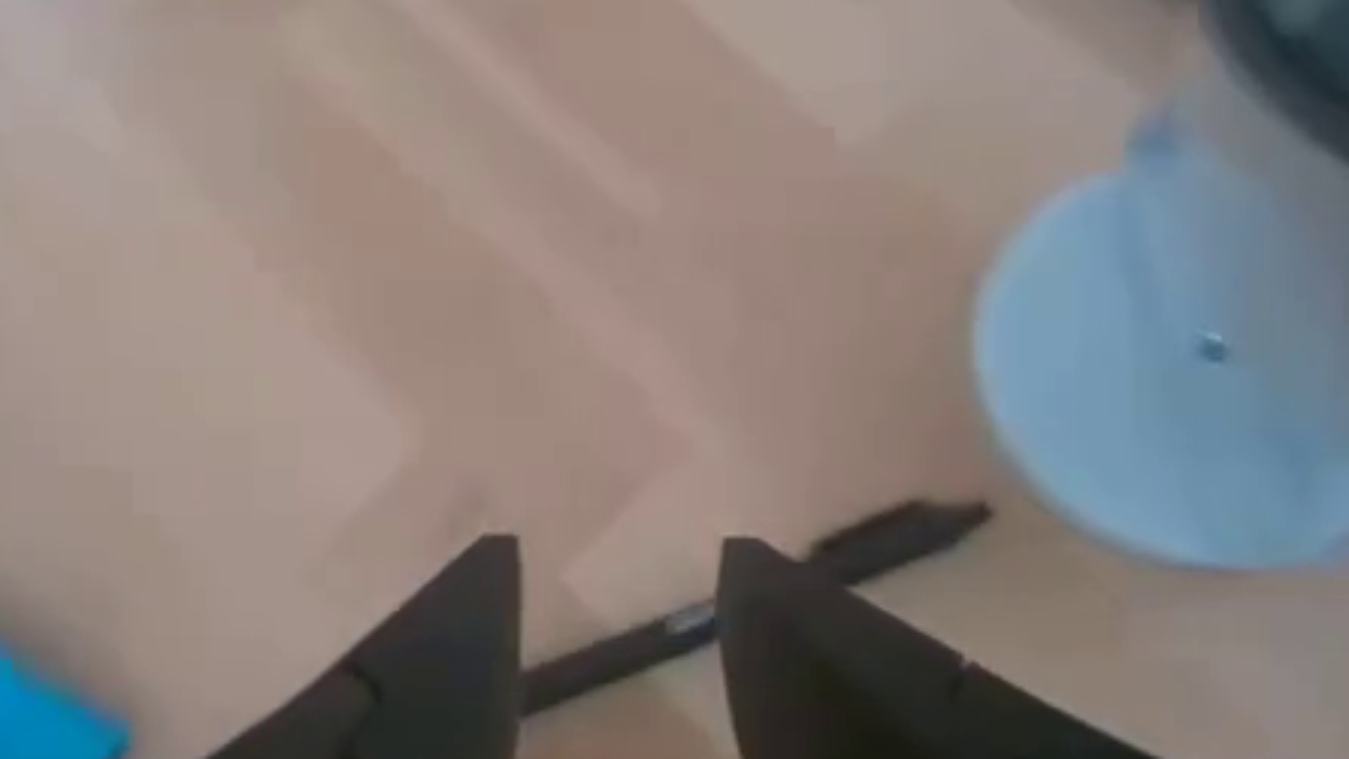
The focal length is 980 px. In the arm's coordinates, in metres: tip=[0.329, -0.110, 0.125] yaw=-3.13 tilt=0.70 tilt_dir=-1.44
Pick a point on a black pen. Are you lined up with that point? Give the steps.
Black pen: at (890, 542)
Spot straight below the gripper: (649, 688)
Error right in the image ~ 0.058 m
Error up in the image ~ 0.032 m
Image right, in the arm's axes = (cos(yaw), sin(yaw)) = (cos(-3.13), sin(-3.13)) = (-1.000, -0.012)
Image up, in the arm's axes = (-sin(yaw), cos(yaw)) = (0.012, -1.000)
Move = error right * image right + error up * image up = 0.058 * (-1.000, -0.012) + 0.032 * (0.012, -1.000) = (-0.058, -0.033) m
Goal = tip + move = (0.329, -0.110) + (-0.058, -0.033) = (0.271, -0.143) m
Distance to move = sqrt((-0.058)**2 + (-0.033)**2) = 0.067 m
Lined up (within 0.02 m)? 0.067 >= 0.02, so no
